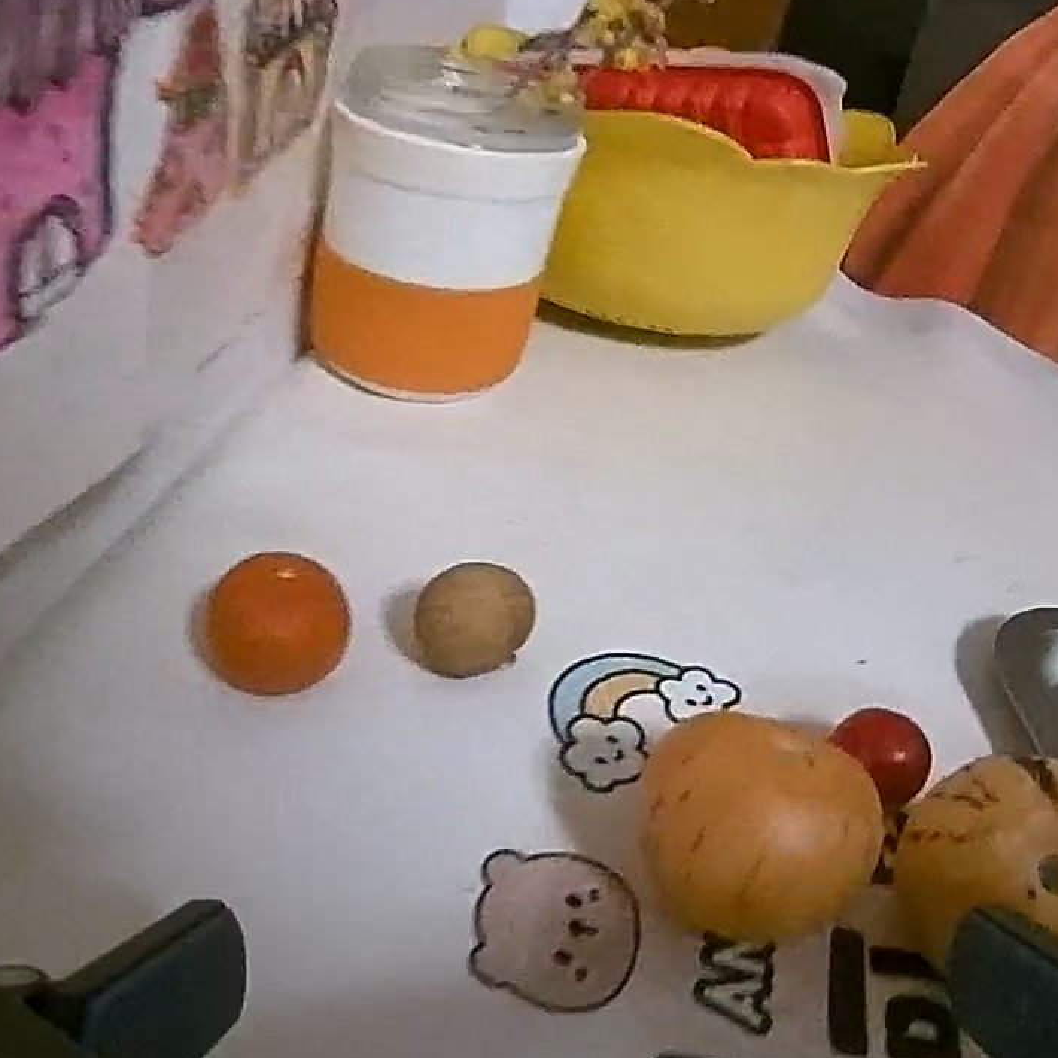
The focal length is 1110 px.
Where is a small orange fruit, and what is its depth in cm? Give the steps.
Location: (276, 628)
Edges: (203, 623), (350, 623)
Span in the image = 350 - 203 = 147 px
Real span ~ 3.2 cm
Depth = focal length * real span / span in the image = 1110 * 3.2 / 147 = 24.2 cm
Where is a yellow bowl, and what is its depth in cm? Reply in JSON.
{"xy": [681, 239], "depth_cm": 39.4}
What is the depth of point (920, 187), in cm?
76.0
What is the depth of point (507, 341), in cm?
36.7
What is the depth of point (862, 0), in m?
0.679
